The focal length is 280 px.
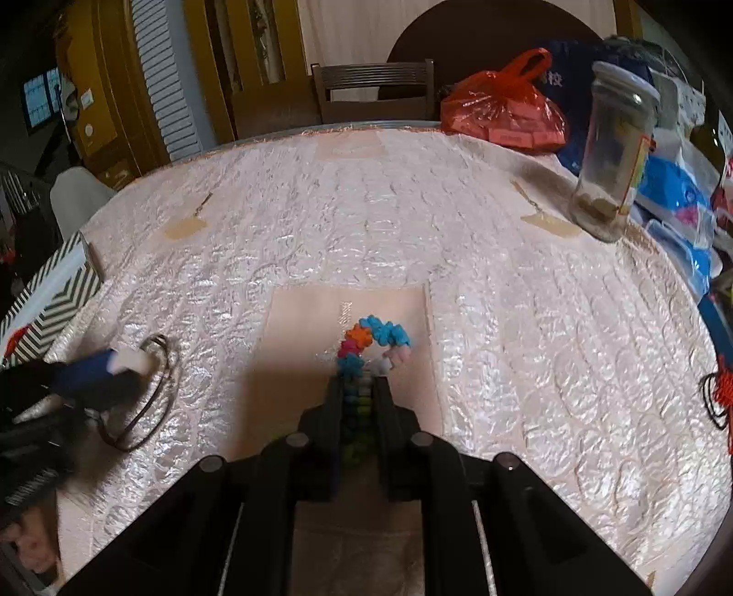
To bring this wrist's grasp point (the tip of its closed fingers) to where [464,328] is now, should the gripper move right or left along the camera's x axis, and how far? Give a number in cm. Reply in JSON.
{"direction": "right", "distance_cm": 5.9}

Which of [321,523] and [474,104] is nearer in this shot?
[321,523]

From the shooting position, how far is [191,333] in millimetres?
163

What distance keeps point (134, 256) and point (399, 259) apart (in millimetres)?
296

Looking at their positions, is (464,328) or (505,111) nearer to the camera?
(464,328)

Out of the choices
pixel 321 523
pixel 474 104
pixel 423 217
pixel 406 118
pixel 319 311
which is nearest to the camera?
pixel 321 523

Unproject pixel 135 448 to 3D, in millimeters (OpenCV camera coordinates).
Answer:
(-126, 78, 111)

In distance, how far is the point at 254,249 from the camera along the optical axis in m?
0.215

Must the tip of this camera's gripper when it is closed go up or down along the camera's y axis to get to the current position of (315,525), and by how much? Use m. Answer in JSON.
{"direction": "down", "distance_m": 0.050}

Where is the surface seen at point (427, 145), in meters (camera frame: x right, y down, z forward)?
(0.110, -0.251, 0.354)

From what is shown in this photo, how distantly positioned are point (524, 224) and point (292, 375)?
0.227 metres

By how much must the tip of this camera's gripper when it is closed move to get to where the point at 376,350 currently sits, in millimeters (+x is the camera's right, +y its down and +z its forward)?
(10, -19, 5)

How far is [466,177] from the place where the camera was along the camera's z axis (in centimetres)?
27.4

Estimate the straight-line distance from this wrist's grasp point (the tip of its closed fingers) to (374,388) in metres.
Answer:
0.018

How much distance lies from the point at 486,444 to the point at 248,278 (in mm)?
181

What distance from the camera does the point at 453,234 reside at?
203 mm

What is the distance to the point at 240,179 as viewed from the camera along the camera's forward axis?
33.6 centimetres

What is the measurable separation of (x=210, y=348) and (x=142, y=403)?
0.060 metres

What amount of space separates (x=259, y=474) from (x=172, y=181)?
56.6 cm

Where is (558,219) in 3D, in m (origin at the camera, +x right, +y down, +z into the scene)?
(0.205, -0.094, 0.214)

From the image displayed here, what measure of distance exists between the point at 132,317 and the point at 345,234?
19.2cm

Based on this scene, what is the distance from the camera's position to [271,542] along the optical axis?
0.041 m

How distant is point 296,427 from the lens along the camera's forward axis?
0.120 meters

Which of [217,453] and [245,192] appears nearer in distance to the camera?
[217,453]

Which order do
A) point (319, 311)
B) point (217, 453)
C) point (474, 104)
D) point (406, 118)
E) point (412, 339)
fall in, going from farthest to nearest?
point (406, 118)
point (474, 104)
point (319, 311)
point (412, 339)
point (217, 453)

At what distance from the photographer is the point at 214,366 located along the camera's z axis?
0.476 ft

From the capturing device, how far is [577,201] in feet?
0.690
